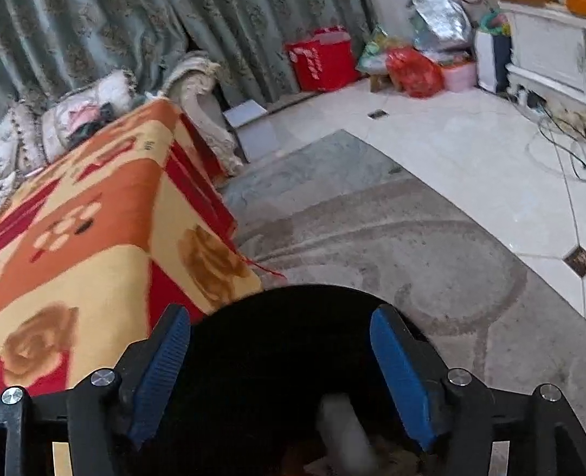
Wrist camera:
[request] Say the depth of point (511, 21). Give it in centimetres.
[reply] I'd estimate 98 cm.
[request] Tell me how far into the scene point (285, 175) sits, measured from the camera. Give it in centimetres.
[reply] Looks like 132 cm.
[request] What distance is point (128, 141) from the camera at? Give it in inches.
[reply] Maybe 26 in.
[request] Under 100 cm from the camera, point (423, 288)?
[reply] yep
